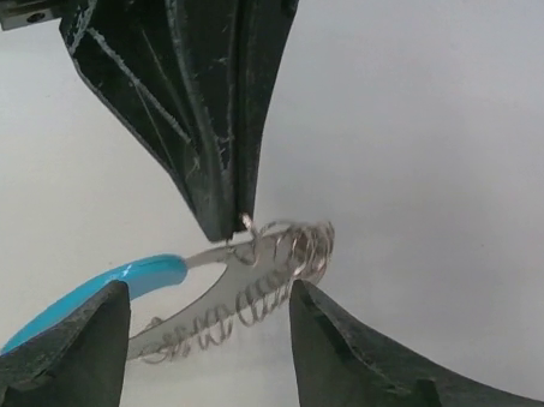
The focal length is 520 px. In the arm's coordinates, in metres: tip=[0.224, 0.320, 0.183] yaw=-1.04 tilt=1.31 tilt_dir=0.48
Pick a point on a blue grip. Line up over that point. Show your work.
Blue grip: pixel (151, 273)
Where the gripper would land: (155, 378)
Error right in the picture ~ -0.015 m
Error up in the picture ~ 0.014 m
Picture right, in the arm's axes = (cos(yaw), sin(yaw)) = (cos(-1.04), sin(-1.04)) = (0.506, -0.862)
Picture up, in the arm's axes = (-sin(yaw), cos(yaw)) = (0.862, 0.506)
Move = error right * picture right + error up * picture up = -0.015 * (0.506, -0.862) + 0.014 * (0.862, 0.506) = (0.004, 0.020) m
New position = tip + move = (0.224, 0.320) + (0.004, 0.020) = (0.228, 0.340) m
Length of the move = sqrt(0.004**2 + 0.020**2) = 0.02040 m
Lined up before the move (within 0.02 m)? 0.02040 >= 0.02, so no
